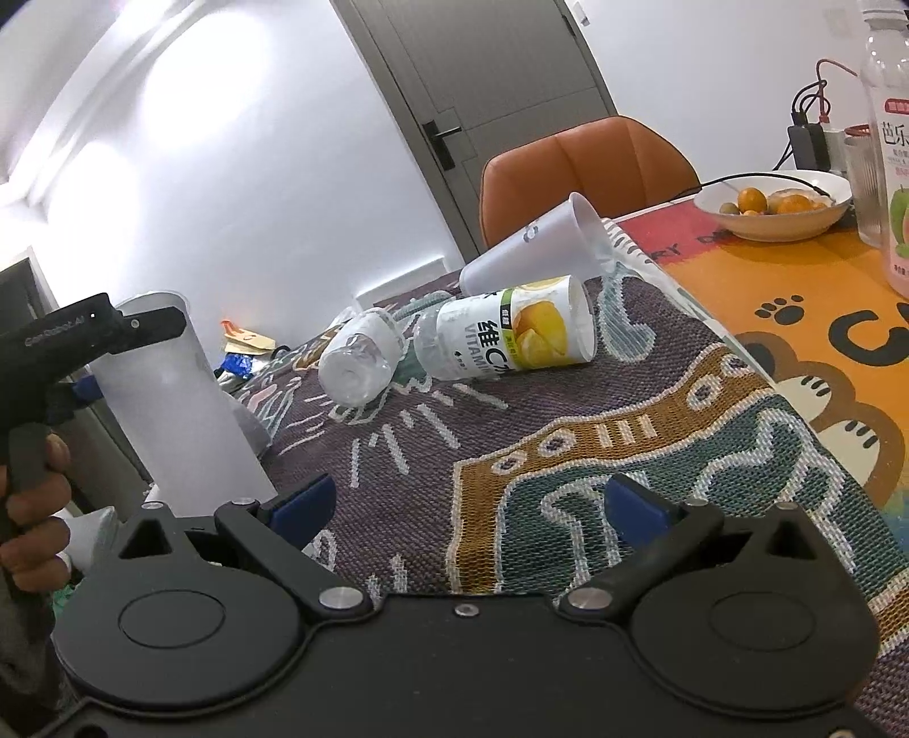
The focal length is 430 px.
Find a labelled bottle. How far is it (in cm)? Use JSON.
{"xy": [538, 324], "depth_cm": 26.5}
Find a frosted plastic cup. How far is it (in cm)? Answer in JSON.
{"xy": [165, 398], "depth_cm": 18.7}
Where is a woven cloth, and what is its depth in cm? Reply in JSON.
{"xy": [468, 485], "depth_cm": 23.2}
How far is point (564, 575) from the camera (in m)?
0.16
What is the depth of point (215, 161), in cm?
157.3
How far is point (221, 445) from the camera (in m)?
0.21
